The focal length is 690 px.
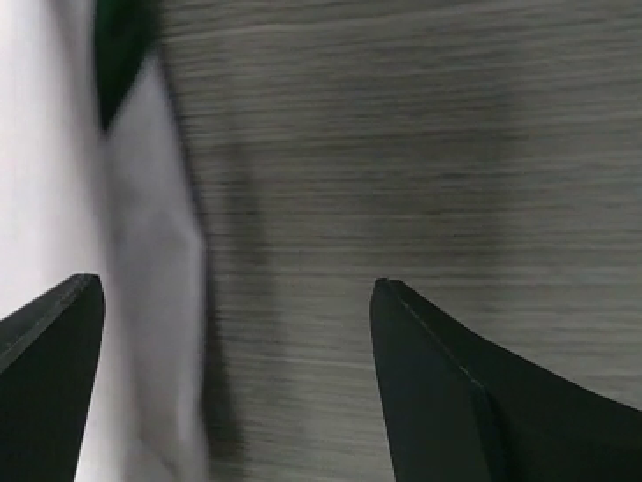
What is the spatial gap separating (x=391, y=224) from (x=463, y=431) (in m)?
0.104

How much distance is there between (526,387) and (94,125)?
138 millimetres

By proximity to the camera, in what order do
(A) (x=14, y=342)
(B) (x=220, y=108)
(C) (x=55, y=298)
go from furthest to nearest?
(B) (x=220, y=108)
(C) (x=55, y=298)
(A) (x=14, y=342)

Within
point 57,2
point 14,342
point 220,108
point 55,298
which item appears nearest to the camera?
point 14,342

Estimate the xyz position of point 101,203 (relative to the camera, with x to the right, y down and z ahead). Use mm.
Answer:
(-60, -10, 184)

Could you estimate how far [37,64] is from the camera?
0.555 ft

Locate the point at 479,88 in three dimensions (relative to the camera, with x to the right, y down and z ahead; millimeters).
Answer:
(40, -39, 180)

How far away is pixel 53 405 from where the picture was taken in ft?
0.367

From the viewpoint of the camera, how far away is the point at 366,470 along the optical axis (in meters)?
0.207

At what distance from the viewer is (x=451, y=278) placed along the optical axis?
0.190m

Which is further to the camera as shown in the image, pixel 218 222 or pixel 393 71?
pixel 218 222

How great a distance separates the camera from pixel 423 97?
0.184m

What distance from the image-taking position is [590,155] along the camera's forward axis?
0.575 ft

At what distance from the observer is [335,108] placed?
19.1 cm

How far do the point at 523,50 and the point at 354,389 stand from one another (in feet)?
0.338

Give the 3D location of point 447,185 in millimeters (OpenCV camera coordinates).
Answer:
(33, -15, 186)

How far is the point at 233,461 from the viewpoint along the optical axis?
0.220 meters

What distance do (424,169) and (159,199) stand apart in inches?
3.21

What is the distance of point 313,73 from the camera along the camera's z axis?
0.191 metres

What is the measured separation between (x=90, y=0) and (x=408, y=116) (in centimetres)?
9.5

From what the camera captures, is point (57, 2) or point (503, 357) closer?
point (503, 357)

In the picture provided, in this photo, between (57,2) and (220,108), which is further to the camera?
(220,108)
